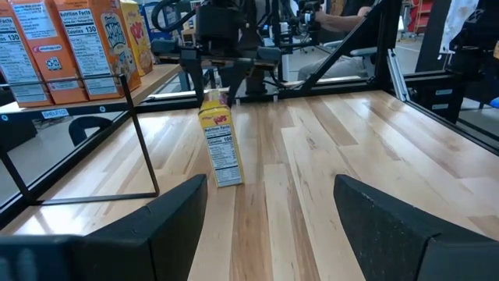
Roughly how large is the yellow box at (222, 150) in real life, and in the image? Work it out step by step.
Physical size ≈ 14.2 cm
Edge pixels: (209, 91), (230, 185)
Size in the image = √((230 - 209)² + (185 - 91)²) = 96 px
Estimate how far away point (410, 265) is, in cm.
6.3
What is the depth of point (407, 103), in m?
0.62
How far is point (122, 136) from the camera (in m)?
0.60
